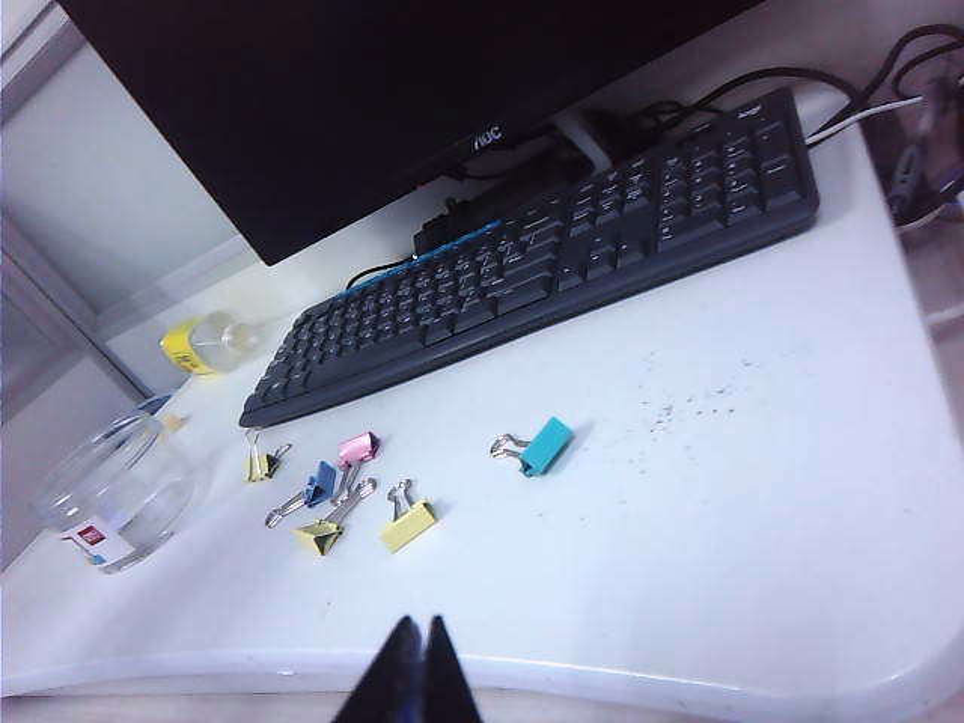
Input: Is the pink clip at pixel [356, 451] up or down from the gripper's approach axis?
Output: down
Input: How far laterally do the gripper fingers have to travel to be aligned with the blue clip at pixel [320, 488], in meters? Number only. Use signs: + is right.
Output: -0.096
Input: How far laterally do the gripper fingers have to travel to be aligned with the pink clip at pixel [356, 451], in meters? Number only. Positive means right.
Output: -0.077
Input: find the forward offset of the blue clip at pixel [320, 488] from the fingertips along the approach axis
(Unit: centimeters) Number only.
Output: 23.8
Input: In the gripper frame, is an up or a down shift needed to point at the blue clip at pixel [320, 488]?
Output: down
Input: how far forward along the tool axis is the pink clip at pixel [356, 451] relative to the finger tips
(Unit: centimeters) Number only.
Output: 25.6
